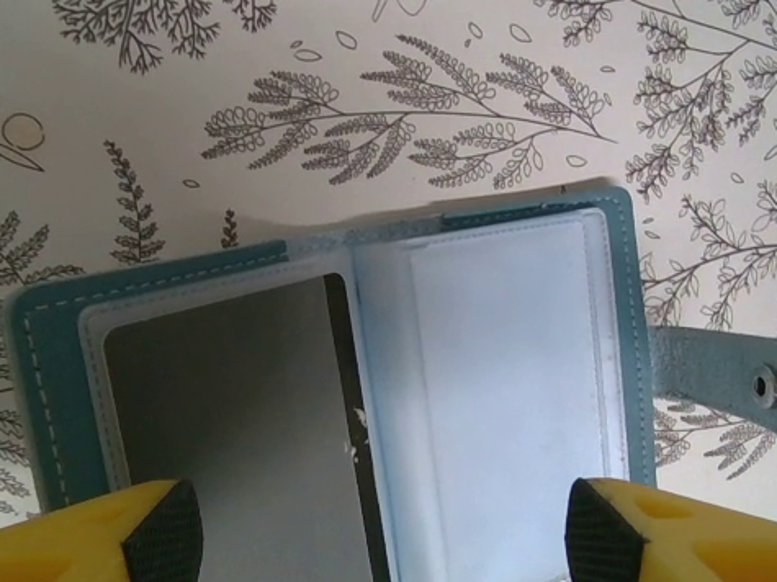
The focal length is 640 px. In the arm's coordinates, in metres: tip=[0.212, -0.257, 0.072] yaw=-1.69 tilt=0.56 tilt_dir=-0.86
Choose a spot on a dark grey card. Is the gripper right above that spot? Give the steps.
Dark grey card: at (238, 396)
Going straight down, the gripper lands at: (305, 433)
Error right in the picture ~ -0.015 m
Error up in the picture ~ 0.010 m
Picture right, in the arm's axes = (cos(yaw), sin(yaw)) = (cos(-1.69), sin(-1.69)) = (-0.119, -0.993)
Picture up, in the arm's axes = (-sin(yaw), cos(yaw)) = (0.993, -0.119)
Move = error right * picture right + error up * picture up = -0.015 * (-0.119, -0.993) + 0.010 * (0.993, -0.119) = (0.012, 0.014) m
Target = tip + move = (0.212, -0.257) + (0.012, 0.014) = (0.224, -0.243) m
Length of the move = sqrt(0.012**2 + 0.014**2) = 0.018 m
Lined up (within 0.02 m)? 0.018 < 0.02, so yes
